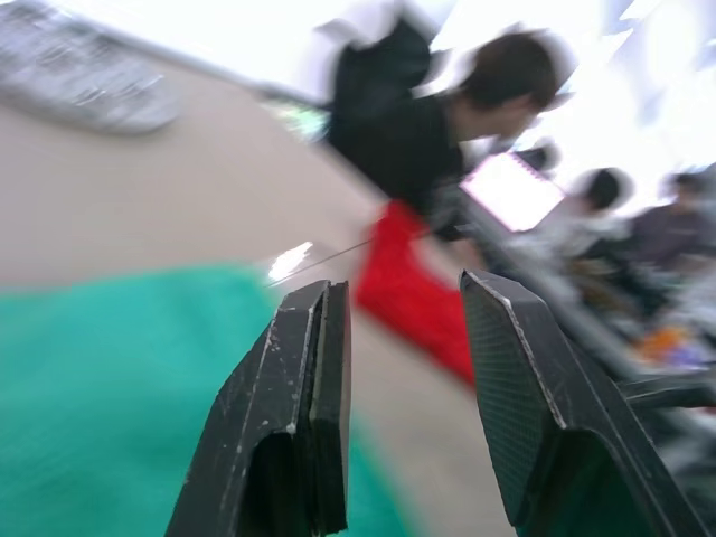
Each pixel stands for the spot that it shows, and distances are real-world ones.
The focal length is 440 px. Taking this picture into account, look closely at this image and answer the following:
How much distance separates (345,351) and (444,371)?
13.37 inches

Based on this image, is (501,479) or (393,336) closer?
(501,479)

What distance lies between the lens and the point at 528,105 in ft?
3.00

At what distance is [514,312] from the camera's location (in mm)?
72

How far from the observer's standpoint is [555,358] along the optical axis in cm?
6.4

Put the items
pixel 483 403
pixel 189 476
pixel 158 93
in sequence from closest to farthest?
pixel 189 476 < pixel 483 403 < pixel 158 93

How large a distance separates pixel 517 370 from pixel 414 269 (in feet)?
1.45

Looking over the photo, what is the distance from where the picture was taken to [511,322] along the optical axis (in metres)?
0.07

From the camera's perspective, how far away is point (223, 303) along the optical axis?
0.25m

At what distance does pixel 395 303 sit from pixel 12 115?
34.1cm

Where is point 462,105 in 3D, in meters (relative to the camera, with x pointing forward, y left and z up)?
(0.929, -0.217, 0.338)

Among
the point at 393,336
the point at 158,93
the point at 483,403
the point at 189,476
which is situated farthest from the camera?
the point at 158,93

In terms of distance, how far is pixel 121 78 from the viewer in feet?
1.55

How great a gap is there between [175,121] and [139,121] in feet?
0.23

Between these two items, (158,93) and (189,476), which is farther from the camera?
(158,93)

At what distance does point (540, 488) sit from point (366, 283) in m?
0.36

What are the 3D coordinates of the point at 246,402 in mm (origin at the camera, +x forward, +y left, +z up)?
(60, 15, -19)

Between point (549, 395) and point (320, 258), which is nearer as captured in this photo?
point (549, 395)

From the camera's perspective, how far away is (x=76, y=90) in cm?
39.9

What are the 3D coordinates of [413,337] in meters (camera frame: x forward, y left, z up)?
(0.399, -0.049, -0.064)

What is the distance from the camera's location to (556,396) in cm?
5.9

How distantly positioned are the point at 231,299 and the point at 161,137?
0.866 ft

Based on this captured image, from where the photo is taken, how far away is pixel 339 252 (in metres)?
0.47
